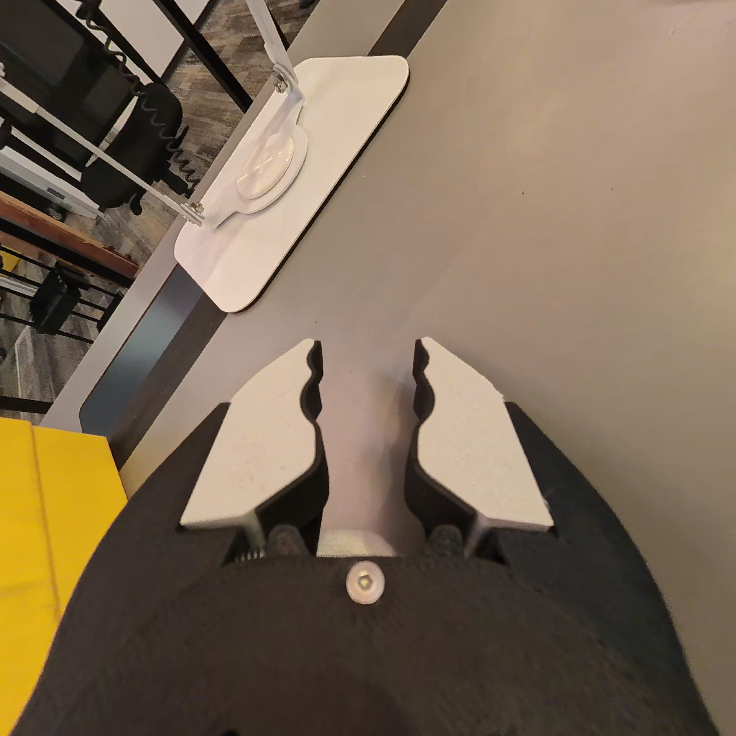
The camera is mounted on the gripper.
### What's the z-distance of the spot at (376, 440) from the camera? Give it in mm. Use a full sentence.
The spot at (376, 440) is at a depth of 153mm.

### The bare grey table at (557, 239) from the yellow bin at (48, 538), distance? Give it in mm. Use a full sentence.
The bare grey table at (557, 239) and the yellow bin at (48, 538) sit about 305mm from each other.

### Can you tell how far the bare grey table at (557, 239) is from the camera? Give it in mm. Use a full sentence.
The camera sees the bare grey table at (557, 239) at a depth of 138mm.

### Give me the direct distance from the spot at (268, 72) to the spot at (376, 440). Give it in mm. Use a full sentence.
The distance separating the spot at (268, 72) and the spot at (376, 440) is roughly 2864mm.

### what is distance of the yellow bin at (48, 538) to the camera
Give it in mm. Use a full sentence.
From the viewpoint of this photo, the yellow bin at (48, 538) is 171mm away.

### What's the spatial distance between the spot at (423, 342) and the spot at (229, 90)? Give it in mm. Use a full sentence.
The vector from the spot at (423, 342) to the spot at (229, 90) has a length of 1912mm.

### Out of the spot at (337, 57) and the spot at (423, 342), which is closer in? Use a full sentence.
Of the spot at (337, 57) and the spot at (423, 342), the one in front from the camera's view is the spot at (423, 342).

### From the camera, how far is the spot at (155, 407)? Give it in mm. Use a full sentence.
From where the picture was taken, the spot at (155, 407) is about 254mm away.

